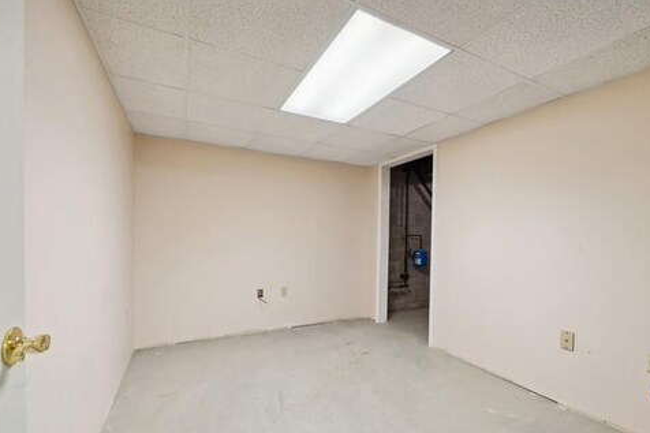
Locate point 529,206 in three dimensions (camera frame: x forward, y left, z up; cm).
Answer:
(238, -166, 6)

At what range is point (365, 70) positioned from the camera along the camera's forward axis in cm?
205

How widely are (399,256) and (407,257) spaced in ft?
0.56

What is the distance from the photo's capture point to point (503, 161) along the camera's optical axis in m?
2.63

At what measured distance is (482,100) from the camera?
2289 millimetres

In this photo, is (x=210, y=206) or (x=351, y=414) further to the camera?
(x=210, y=206)

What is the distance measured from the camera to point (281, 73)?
81.0 inches

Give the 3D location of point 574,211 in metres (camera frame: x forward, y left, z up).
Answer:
(2.08, -1.79, 0.03)

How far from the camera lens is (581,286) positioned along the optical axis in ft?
6.54

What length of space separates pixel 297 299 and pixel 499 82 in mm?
3190

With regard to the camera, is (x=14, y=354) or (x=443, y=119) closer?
(x=14, y=354)

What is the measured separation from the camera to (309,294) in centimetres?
412

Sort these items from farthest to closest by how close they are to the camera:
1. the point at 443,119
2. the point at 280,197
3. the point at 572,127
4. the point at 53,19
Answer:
the point at 280,197 > the point at 443,119 > the point at 572,127 > the point at 53,19

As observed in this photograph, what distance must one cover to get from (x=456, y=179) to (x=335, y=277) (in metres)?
2.10

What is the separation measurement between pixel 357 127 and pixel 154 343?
3.05 meters

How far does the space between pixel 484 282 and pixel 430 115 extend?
1.56 meters

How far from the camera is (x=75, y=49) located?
1570 mm

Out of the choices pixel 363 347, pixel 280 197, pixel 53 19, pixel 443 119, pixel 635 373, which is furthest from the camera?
pixel 280 197

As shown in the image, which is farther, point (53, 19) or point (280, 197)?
point (280, 197)

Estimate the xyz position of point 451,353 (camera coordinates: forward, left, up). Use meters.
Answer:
(2.98, -1.32, -1.42)

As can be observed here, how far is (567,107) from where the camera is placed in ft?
7.15

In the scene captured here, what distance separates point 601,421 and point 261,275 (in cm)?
337

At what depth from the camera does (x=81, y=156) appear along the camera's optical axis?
5.29 ft
